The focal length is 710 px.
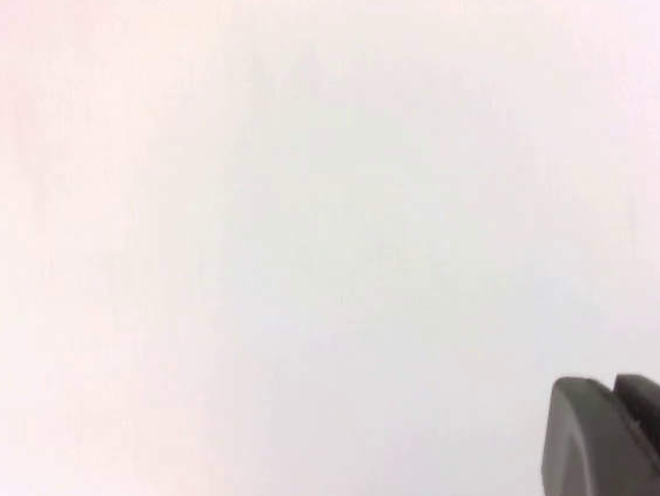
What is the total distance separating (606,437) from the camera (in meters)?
0.094

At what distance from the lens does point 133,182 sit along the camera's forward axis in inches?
16.08

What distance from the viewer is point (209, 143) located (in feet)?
1.334

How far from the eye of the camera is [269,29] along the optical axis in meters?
0.401

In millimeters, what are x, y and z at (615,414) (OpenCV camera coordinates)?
(39, 23, 99)

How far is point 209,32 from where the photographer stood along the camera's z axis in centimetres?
40.1

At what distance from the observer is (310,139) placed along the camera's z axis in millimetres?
406

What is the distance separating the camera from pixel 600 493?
0.270 ft

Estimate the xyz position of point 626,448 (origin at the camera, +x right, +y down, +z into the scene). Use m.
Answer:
(0.037, 0.025, 0.091)

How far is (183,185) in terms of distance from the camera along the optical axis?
1.340 feet

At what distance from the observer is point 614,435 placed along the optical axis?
0.094m
